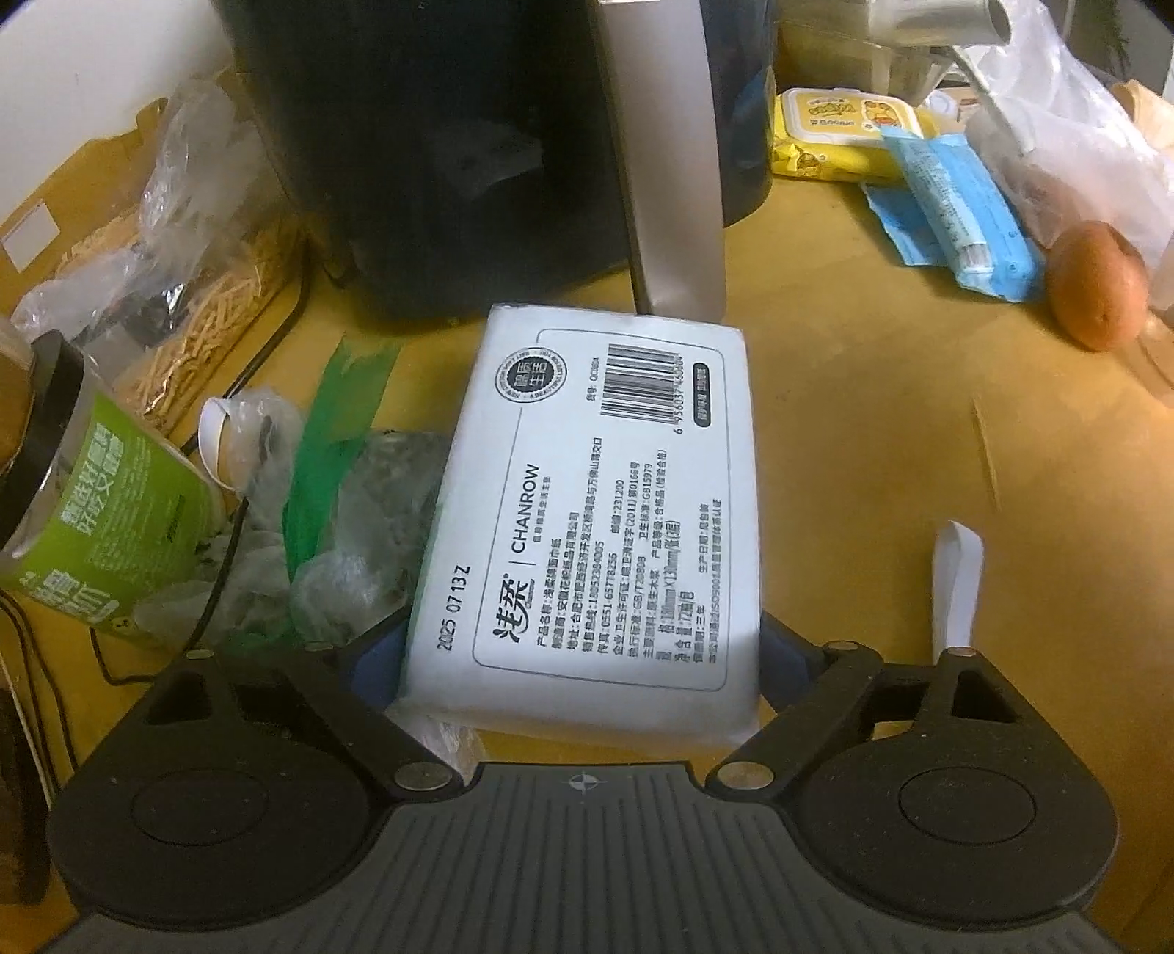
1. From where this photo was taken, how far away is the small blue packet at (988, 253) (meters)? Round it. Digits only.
0.22
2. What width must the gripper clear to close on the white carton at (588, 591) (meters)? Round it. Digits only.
0.08
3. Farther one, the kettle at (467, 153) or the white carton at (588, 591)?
kettle
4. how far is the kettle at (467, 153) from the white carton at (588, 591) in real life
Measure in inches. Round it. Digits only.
6
